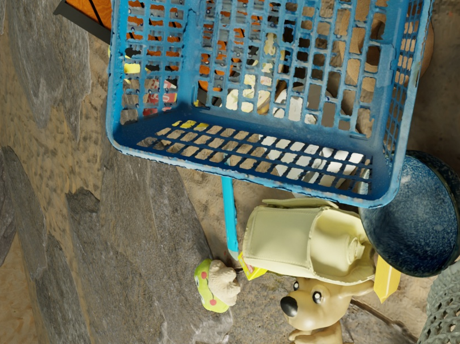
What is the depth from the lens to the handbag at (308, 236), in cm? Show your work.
Opposite edges: (245, 230), (374, 253)
Physical size across the line of sight ≈ 14.5 cm
Size in the image = sqrt((374 - 245)^2 + (253 - 230)^2) = 131 px
Focal length ≈ 520 px
Depth = focal length * physical size / size in the image = 520 * 14.5 / 131 = 57.6 cm
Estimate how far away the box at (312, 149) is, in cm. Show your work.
Opposite edges: (276, 98), (354, 171)
Physical size across the line of sight ≈ 11.7 cm
Size in the image = sqrt((354 - 276)^2 + (171 - 98)^2) = 107 px
Depth = focal length * physical size / size in the image = 520 * 11.7 / 107 = 56.9 cm
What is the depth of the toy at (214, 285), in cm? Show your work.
Opposite edges: (217, 259), (217, 313)
Physical size across the line of sight ≈ 8.7 cm
Size in the image = 313 - 259 = 54 px
Depth = focal length * physical size / size in the image = 520 * 8.7 / 54 = 83.8 cm
